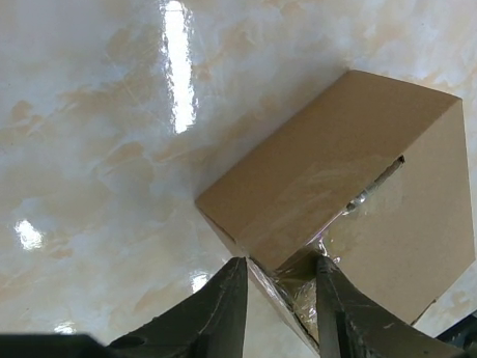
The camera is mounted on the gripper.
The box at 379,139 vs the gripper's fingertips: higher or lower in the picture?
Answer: In the picture, the box at 379,139 appears higher than the gripper's fingertips.
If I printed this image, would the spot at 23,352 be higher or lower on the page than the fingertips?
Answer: In the image, the spot at 23,352 appears lower than the fingertips.
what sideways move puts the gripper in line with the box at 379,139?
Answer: That's 3.8 cm to the right.
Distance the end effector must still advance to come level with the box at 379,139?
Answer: Around 4.0 cm forward.
